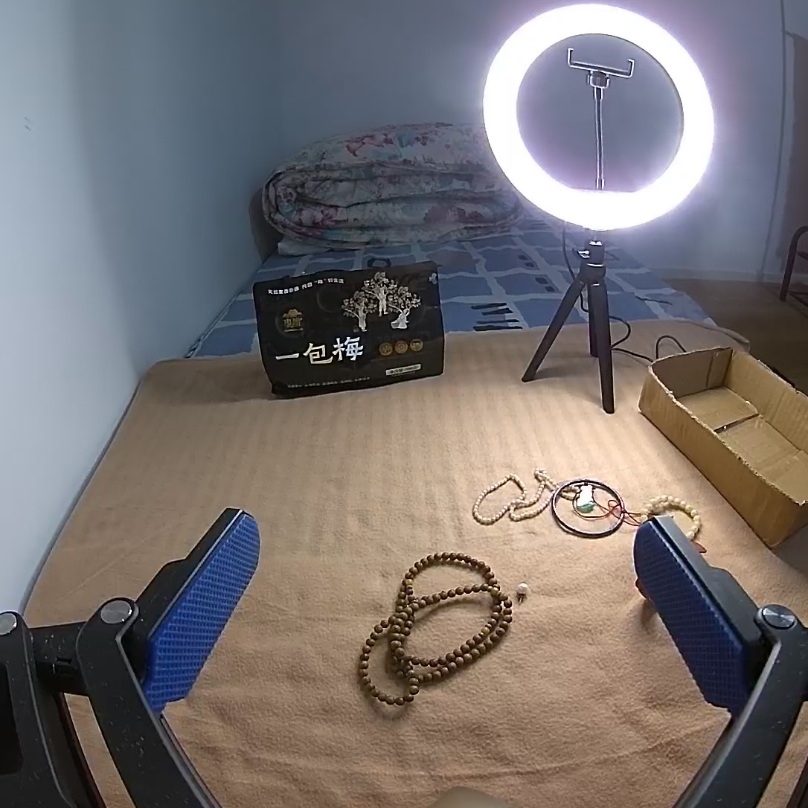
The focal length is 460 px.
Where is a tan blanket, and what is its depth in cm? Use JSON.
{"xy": [582, 721], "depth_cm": 23.7}
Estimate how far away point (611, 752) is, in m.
0.213
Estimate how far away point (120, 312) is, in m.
0.549
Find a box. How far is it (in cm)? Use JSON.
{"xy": [777, 455], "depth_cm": 42.7}
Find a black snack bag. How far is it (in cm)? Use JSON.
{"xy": [330, 327], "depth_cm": 55.7}
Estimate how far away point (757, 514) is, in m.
0.343
